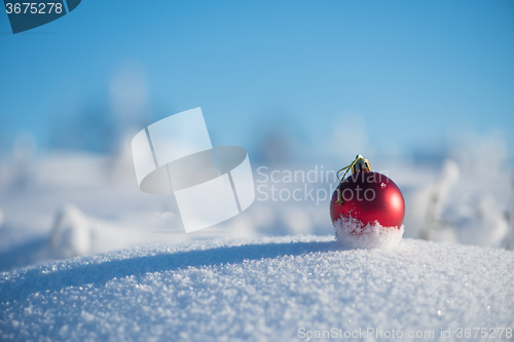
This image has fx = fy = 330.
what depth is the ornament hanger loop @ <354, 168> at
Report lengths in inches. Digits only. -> 10.9
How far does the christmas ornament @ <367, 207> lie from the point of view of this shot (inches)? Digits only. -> 10.0
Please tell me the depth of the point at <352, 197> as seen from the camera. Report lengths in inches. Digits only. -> 10.2
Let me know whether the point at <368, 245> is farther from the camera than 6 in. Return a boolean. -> True
